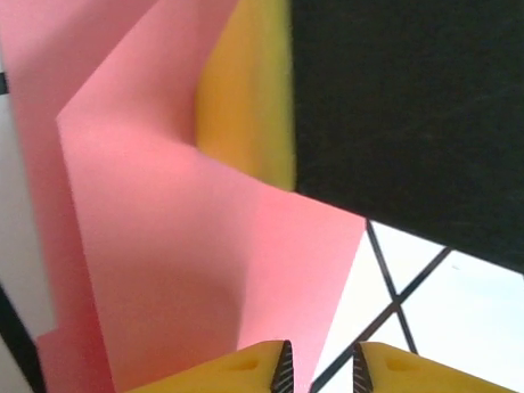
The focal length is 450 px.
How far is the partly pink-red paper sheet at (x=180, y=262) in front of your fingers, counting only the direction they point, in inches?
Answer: 0.8 inches
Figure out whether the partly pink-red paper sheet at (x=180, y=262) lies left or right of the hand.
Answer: left
